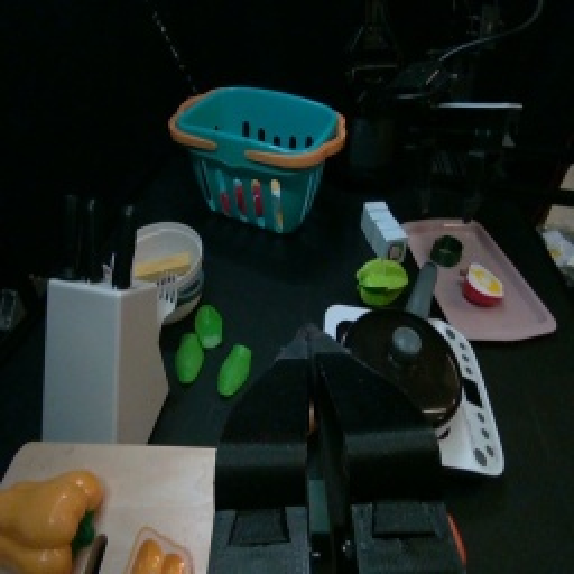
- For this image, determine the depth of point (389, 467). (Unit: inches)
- I'd say 2.8 in.
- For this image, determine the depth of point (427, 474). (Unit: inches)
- I'd say 2.8 in.
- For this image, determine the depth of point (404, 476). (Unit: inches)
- I'd say 2.8 in.
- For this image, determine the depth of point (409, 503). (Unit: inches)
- I'd say 2.8 in.
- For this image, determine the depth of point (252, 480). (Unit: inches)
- I'd say 2.8 in.
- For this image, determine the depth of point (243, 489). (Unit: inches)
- I'd say 2.8 in.
